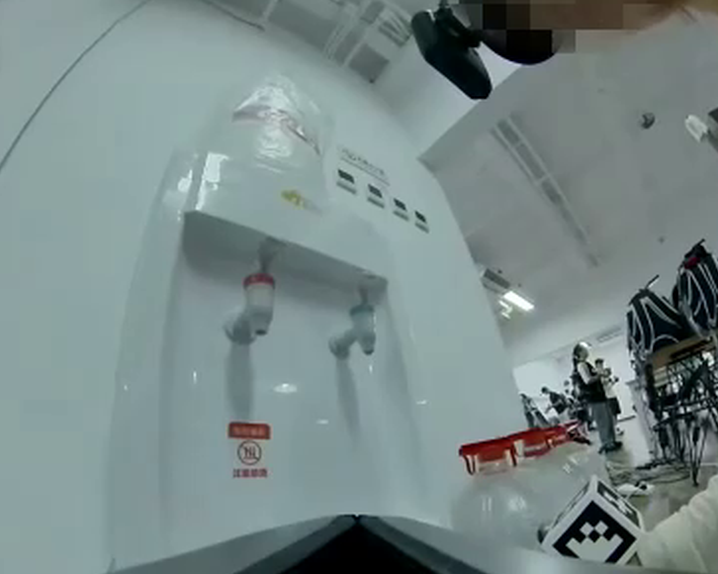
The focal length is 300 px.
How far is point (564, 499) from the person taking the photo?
1.378 feet

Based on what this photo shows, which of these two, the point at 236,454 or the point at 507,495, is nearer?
the point at 236,454

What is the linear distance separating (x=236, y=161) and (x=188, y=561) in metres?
0.365

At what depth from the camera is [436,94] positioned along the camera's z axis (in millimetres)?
1999

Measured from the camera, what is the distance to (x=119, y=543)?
0.097 m

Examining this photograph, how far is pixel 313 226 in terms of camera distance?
35.0 centimetres

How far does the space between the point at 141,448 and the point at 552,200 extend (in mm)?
5106

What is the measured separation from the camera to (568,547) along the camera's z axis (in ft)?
0.486

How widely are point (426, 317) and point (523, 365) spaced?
6640mm

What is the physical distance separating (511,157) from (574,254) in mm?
2877

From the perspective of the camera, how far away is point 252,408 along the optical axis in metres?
0.222

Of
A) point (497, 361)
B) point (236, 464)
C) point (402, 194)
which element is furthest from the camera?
point (402, 194)

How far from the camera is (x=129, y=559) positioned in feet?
0.308

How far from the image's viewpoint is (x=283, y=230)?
315 millimetres

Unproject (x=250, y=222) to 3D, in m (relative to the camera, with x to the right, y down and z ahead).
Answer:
(-0.105, -0.065, 0.291)

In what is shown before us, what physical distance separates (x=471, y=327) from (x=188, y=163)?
1.111m

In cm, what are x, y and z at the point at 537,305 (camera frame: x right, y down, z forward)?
(393.0, 26.0, 606.8)

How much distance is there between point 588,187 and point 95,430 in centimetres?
537.8

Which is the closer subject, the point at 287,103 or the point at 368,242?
the point at 368,242

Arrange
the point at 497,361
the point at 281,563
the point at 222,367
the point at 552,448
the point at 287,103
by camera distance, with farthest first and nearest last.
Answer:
1. the point at 497,361
2. the point at 552,448
3. the point at 287,103
4. the point at 222,367
5. the point at 281,563

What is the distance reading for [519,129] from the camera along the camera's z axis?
10.349 ft

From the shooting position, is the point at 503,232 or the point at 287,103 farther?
the point at 503,232

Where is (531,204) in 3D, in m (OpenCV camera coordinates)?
(2.465, -1.298, 4.093)
